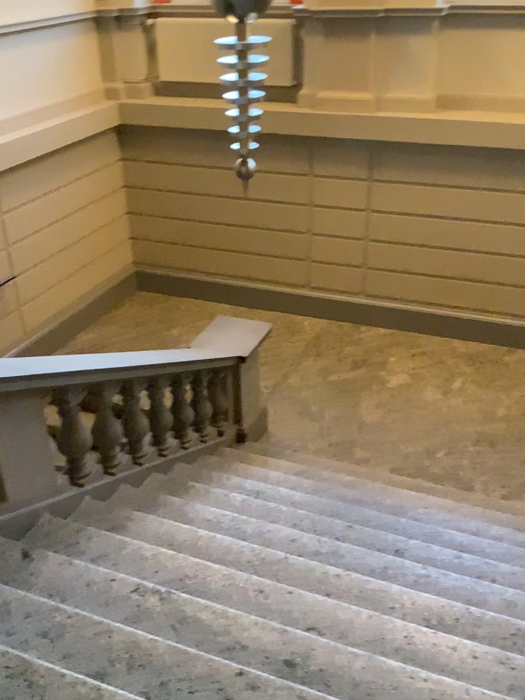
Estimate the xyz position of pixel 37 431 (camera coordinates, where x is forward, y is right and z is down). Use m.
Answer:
(3.56, -1.08, 0.39)

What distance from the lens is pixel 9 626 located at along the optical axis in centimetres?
258

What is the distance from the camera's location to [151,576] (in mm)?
3155

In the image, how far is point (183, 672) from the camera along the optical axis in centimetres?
244

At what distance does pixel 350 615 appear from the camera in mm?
3061

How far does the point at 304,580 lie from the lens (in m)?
3.36

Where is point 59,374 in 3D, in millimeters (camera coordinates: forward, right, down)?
(3468, -946, 114)

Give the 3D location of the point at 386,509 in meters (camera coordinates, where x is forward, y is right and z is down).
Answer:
(4.65, 0.76, 0.99)

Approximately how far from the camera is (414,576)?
11.8ft

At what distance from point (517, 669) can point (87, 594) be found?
1661 millimetres

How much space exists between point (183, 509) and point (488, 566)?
5.35 feet

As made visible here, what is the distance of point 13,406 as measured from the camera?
3339 mm

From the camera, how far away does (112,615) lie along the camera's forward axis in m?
2.76

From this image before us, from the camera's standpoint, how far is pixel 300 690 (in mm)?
2427
